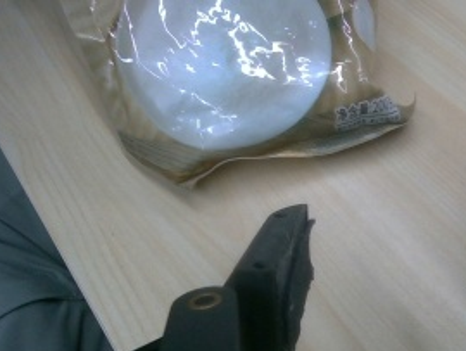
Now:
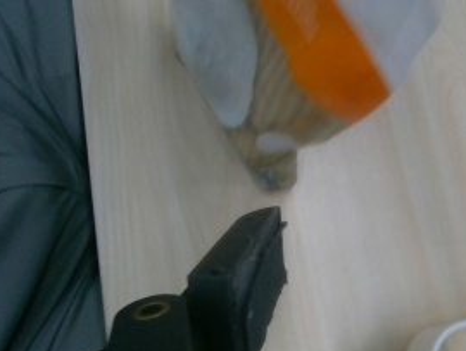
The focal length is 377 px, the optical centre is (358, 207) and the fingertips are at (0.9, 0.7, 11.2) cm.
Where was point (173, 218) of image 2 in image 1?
[178, 248]
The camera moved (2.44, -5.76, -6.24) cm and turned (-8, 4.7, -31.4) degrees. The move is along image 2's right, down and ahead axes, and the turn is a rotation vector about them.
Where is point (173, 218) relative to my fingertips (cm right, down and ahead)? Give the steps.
Same point in image 1: (178, 248)
Lens distortion: small
With the camera's turn undone = (178, 248) rotated by (8, -4.7, 31.4) degrees = (157, 84)
Disparity in y = 84 − 218 = -134 px
Pixels from centre = 84 − 207 = -123 px
Depth = (focal length × move down − pixels from centre × move ahead) / disparity = (377 × (-5.76) − (-123) × (-6.24)) / (-134) = (-2171.52 − 767.52) / (-134) = -2939.04 / (-134) = 21.9 cm
Right of the camera = (x − centre x) × depth / focal length = (173 − 358) × 21.9 / 377 = -10.7 cm
Down from the camera = (y − centre y) × depth / focal length = (218 − 207) × 21.9 / 377 = 0.6 cm
From the fingertips = (right, down, depth) − fingertips = (-10.7, 0.6, 21.9) − (0.9, 0.7, 11.2) = (-11.6, -0.1, 10.7) cm
Is that point where the fingertips would close? no
